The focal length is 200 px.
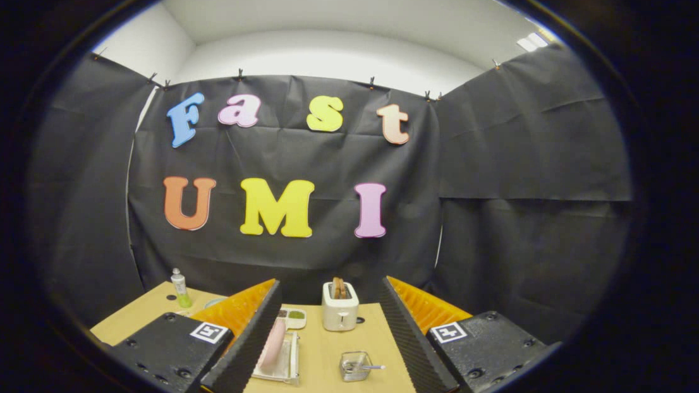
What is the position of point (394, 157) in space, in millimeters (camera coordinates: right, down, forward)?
(239, -234, 1039)

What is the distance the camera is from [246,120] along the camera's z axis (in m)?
0.862

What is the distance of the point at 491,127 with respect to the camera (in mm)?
712

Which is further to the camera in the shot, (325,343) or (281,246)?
(281,246)

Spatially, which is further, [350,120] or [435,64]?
[435,64]

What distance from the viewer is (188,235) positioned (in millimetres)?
754

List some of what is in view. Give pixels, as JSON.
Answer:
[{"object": "dish rack", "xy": [289, 365]}]

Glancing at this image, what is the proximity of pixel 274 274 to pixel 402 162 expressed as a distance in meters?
0.914

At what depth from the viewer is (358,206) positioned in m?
0.978

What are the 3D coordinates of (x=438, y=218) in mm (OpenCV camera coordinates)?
(503, 135, 1060)

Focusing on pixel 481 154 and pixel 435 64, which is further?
pixel 435 64

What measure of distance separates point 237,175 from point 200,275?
62.8 centimetres

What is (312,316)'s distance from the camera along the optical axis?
0.696 m

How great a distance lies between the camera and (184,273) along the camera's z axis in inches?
28.51

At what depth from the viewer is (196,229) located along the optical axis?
774 mm

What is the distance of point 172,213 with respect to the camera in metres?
0.730

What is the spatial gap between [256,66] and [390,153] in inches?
40.63

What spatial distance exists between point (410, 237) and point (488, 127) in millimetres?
765
